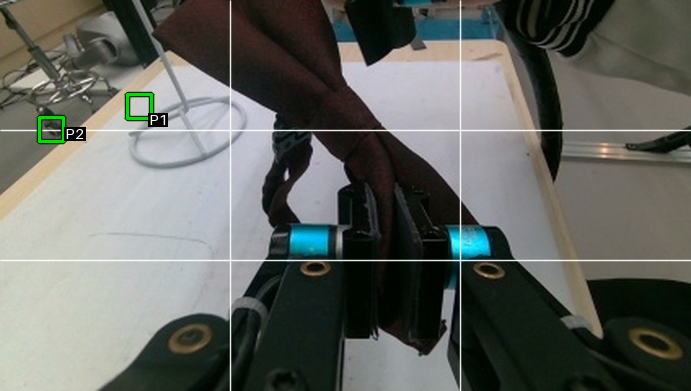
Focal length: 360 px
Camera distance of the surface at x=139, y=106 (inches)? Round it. It's 19 in away.
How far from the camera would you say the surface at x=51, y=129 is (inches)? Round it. 67 in from the camera.
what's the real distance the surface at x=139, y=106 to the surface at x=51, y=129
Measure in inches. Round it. Roughly 67 in in a straight line.
